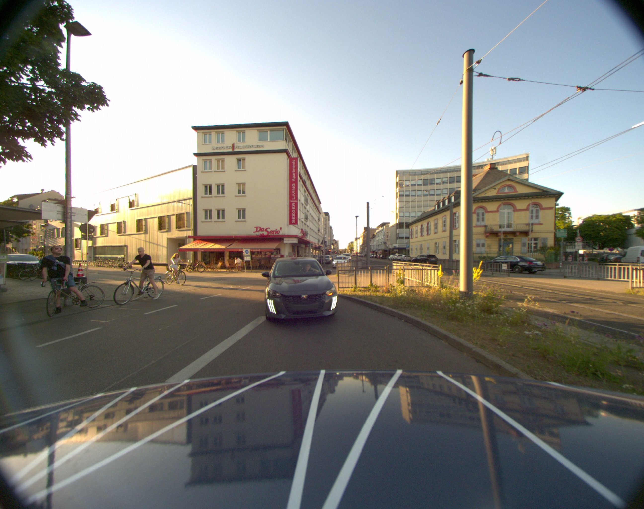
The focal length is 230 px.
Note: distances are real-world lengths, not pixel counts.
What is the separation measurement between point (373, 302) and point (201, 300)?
6241 mm

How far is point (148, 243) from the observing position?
100ft

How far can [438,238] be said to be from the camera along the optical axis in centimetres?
3991

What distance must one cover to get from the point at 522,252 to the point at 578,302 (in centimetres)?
2761

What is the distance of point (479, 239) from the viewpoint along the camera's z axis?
100ft

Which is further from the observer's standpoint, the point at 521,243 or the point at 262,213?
the point at 521,243

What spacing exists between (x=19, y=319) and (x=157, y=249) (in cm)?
2712

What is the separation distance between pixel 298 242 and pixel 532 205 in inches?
1080

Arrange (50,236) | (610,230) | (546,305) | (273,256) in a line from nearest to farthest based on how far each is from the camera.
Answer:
(546,305) → (273,256) → (50,236) → (610,230)

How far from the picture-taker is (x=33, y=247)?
5438cm

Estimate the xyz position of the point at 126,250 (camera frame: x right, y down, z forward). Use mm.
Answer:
(-29004, -992, 33373)

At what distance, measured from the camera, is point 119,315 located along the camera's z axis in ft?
21.6

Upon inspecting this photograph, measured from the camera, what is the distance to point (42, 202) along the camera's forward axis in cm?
6228

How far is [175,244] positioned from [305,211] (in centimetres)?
1966

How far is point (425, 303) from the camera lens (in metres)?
6.37

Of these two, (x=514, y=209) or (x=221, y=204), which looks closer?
(x=221, y=204)

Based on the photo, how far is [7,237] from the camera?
14.6 meters

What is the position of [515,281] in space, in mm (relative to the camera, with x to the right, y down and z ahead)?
(10808, 1387, 12679)

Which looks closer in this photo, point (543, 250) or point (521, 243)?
point (543, 250)

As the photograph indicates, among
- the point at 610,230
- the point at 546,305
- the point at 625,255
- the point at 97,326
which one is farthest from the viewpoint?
the point at 610,230

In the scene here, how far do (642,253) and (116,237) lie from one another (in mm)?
67023

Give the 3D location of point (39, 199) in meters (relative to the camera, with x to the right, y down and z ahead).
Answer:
(-77.44, -15.65, 61.76)

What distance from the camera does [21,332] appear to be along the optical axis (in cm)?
522
